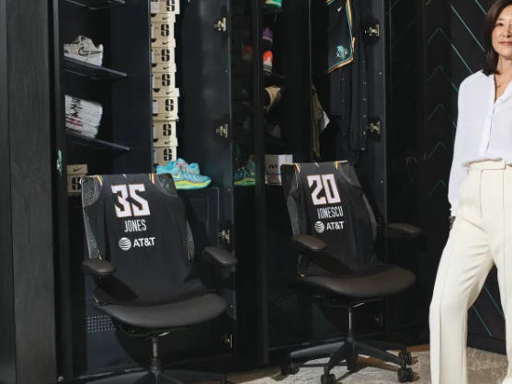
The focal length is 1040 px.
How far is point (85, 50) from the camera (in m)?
5.03
